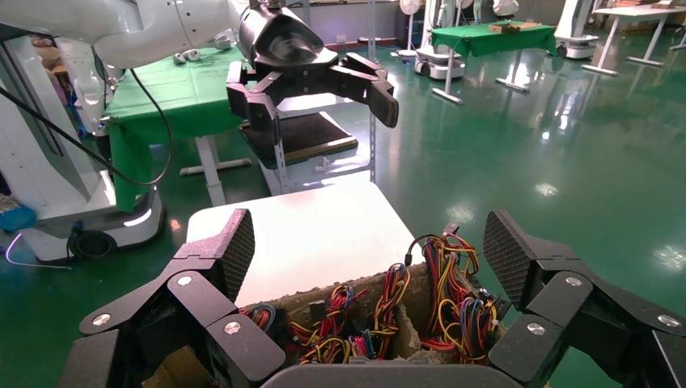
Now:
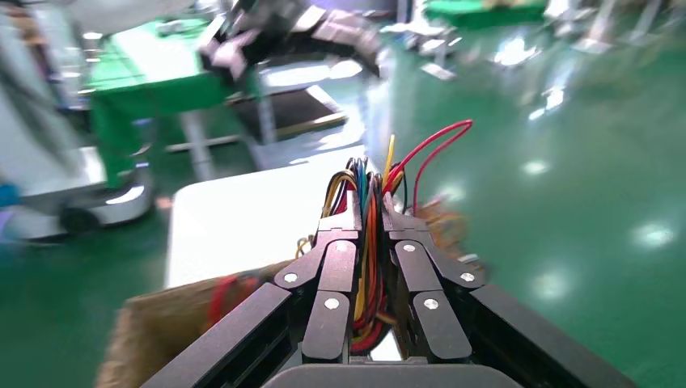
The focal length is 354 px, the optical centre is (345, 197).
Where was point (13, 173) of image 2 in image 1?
[32, 196]
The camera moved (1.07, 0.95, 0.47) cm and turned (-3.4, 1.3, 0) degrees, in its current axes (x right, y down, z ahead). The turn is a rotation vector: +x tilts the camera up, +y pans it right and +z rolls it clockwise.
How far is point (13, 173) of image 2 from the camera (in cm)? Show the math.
Match in image 1: (32, 196)
Lens distortion: small
Without the rotation = (32, 196) rotated by (3.4, -1.3, 0) degrees = (17, 175)
Disparity in x = 17 − 13 = 4 px, too small to triangulate
Depth ≈ 159.7 cm
